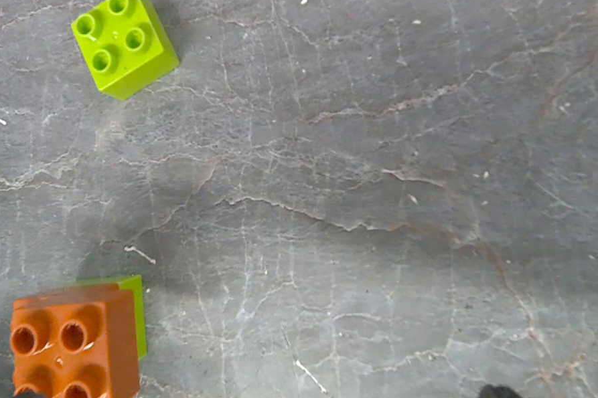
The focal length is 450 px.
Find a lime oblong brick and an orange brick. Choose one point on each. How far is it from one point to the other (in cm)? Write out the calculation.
Lime oblong brick: at (122, 39), depth ≈ 18.3 cm
Orange brick: at (73, 340), depth ≈ 13.4 cm
Offset across the image ≈ 9.6 cm
Depth offset = 18.3 - 13.4 = 4.9 cm
Distance = sqrt(offset across the image^2 + depth offset^2) = sqrt(9.6^2 + 4.9^2) = 10.8 cm
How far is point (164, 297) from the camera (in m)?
0.192
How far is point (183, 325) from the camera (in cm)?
18.9
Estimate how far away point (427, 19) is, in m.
0.181
